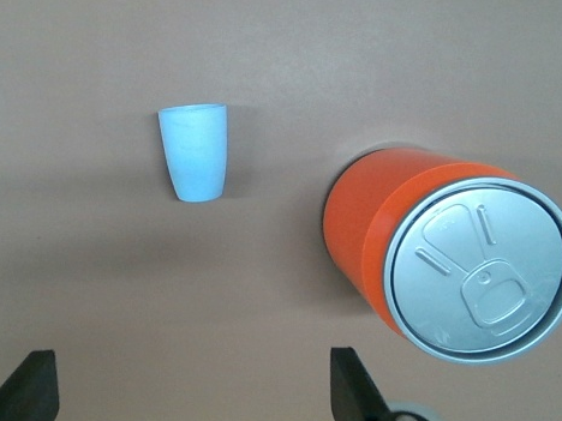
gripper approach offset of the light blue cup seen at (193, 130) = 34.6 centimetres.
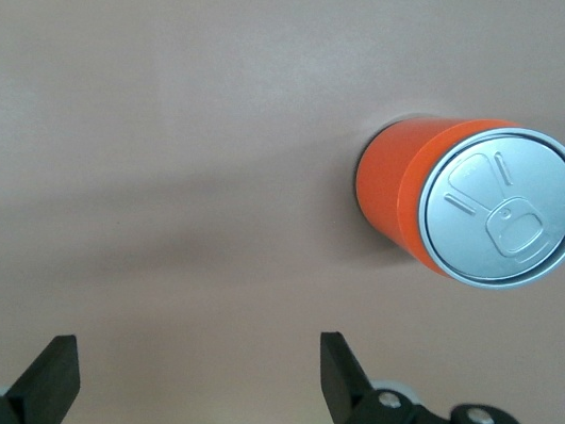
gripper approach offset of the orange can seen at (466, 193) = 24.4 centimetres.
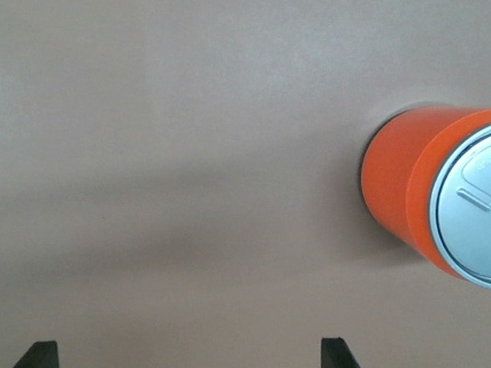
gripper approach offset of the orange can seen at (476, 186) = 24.5 centimetres.
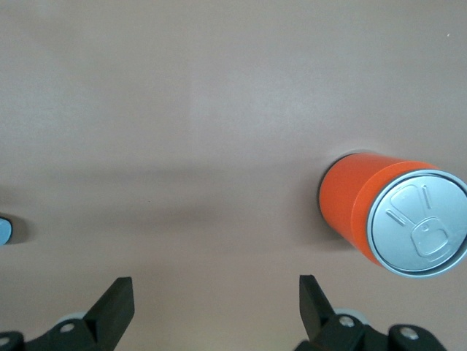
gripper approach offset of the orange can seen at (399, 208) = 23.8 centimetres.
